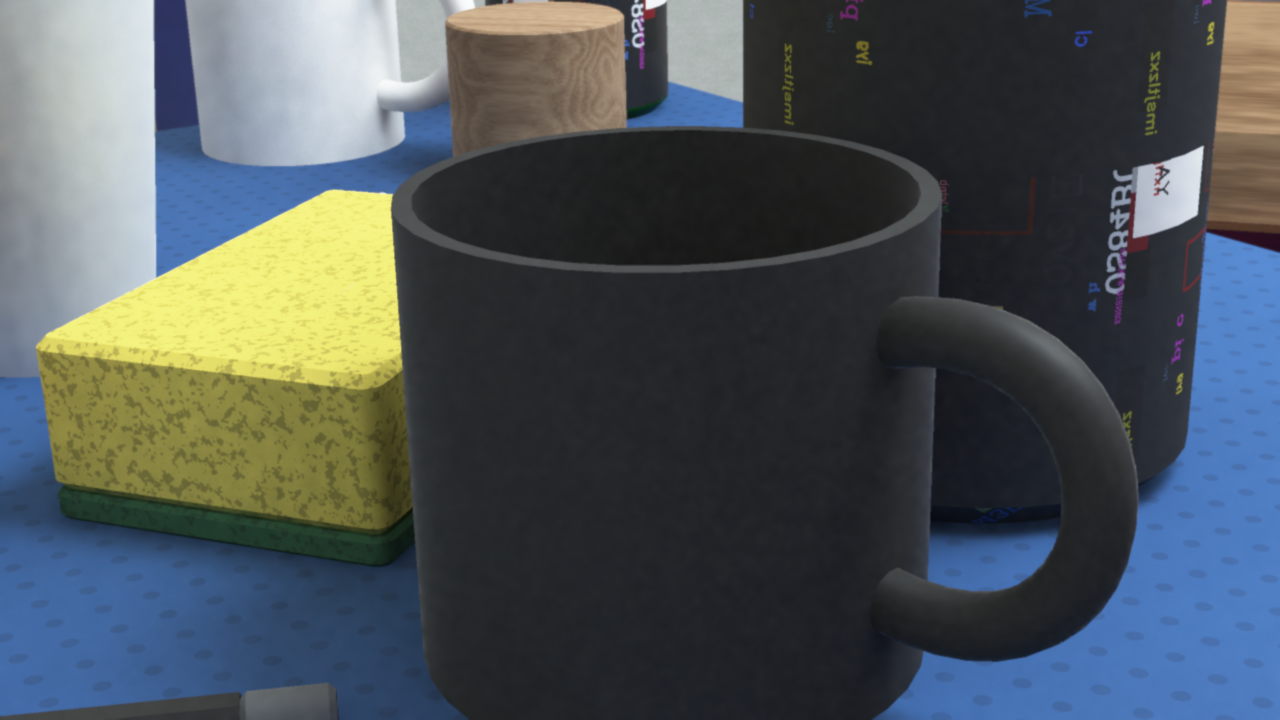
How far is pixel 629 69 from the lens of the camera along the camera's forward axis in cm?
63.5

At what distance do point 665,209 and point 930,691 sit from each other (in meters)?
0.09

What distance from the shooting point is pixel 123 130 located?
40.5 centimetres

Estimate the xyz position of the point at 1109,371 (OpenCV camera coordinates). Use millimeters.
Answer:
(83, 2, 318)

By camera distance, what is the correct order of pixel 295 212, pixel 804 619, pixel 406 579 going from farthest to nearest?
1. pixel 295 212
2. pixel 406 579
3. pixel 804 619

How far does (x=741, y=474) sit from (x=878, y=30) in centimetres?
9.4

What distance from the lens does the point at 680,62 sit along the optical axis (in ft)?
13.81

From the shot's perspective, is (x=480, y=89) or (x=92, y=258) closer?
(x=92, y=258)

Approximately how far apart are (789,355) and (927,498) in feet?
0.16

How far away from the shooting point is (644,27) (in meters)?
0.64

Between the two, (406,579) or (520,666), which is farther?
(406,579)

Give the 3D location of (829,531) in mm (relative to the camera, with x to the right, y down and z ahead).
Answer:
(27, 24, 252)

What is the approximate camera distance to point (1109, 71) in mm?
298

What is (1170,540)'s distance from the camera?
1.059ft

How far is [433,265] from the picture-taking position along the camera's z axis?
248 millimetres

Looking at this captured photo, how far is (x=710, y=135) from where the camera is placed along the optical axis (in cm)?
30.5

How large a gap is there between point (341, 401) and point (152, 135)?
0.14 m

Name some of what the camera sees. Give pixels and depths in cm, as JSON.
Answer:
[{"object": "sponge", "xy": [246, 393], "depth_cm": 31.6}, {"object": "mug", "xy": [711, 430], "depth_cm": 24.0}]
